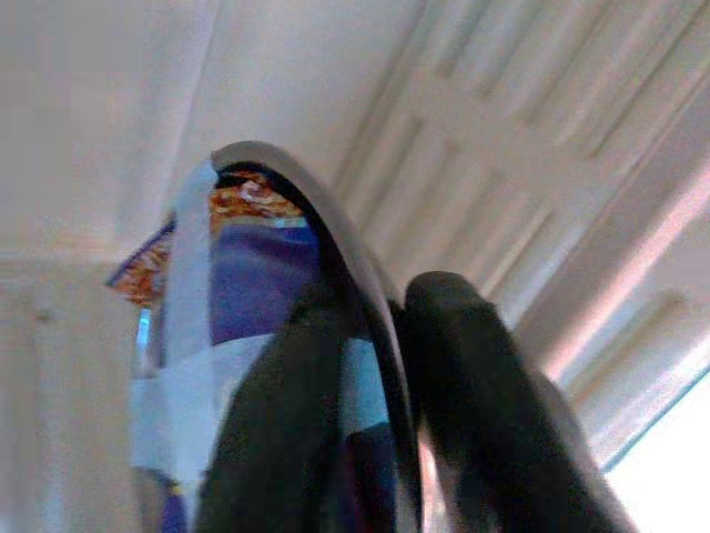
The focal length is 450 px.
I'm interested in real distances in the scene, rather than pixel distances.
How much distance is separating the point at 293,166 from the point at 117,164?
18.3 cm

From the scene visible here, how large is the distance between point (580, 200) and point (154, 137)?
23.0 centimetres

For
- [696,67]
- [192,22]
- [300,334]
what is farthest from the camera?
[192,22]

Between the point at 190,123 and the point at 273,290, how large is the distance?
0.190 m

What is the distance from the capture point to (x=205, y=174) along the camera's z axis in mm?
132

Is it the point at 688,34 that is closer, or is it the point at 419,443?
the point at 419,443

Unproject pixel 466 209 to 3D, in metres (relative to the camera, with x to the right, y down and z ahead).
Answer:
(0.065, -0.031, 0.259)

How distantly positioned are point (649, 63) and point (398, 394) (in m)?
0.201

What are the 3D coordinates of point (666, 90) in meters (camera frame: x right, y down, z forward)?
(0.132, -0.073, 0.189)

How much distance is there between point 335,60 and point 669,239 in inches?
8.22

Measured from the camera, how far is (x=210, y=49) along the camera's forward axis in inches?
9.43

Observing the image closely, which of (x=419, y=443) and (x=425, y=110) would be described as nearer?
(x=419, y=443)

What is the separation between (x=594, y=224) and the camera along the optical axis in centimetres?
20.7

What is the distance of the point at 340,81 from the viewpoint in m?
0.293

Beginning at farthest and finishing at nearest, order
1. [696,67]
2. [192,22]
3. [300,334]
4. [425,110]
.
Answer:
[425,110]
[192,22]
[696,67]
[300,334]

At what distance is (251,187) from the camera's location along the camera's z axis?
0.123m

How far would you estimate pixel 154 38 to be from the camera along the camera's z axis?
0.734 feet

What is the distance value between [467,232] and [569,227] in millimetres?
58

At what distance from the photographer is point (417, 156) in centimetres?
28.4

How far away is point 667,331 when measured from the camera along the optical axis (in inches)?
7.30

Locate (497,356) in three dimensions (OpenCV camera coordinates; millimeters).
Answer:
(20, 13, 64)

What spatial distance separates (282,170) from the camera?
0.118 m

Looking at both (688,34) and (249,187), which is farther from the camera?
(688,34)
